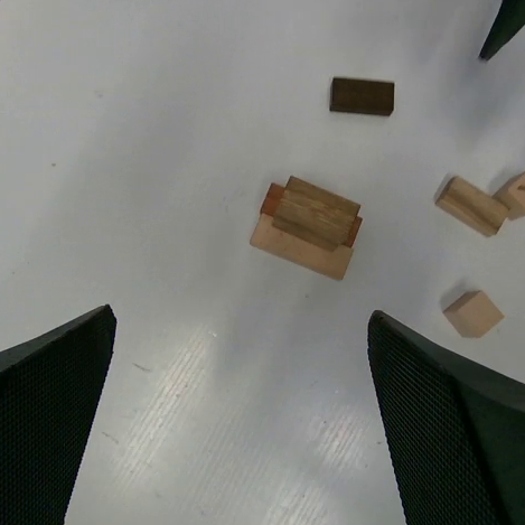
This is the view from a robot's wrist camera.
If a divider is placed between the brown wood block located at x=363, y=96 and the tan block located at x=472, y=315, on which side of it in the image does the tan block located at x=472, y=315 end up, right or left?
right
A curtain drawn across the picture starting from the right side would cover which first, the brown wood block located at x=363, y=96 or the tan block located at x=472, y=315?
the tan block
